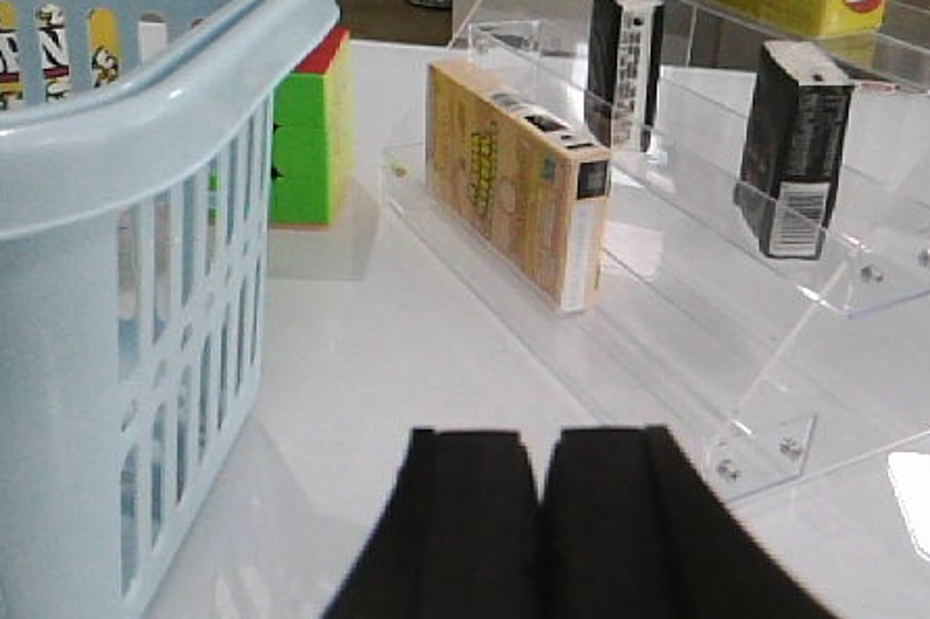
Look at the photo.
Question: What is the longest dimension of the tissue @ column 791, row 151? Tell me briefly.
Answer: The longest side of the tissue @ column 791, row 151 is approximately 0.083m.

